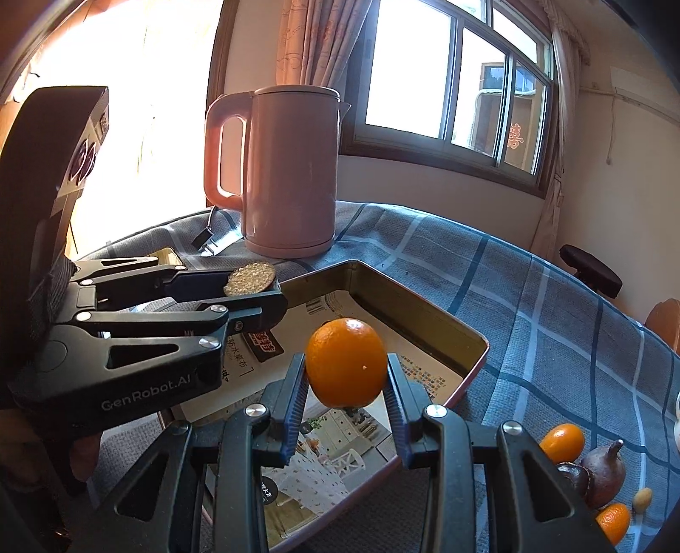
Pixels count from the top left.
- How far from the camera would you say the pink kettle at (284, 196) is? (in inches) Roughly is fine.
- 12in
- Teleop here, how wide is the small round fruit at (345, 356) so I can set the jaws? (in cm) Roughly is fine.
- 3cm
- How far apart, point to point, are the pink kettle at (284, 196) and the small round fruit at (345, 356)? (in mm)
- 266mm
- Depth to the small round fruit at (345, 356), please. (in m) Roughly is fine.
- 0.10m
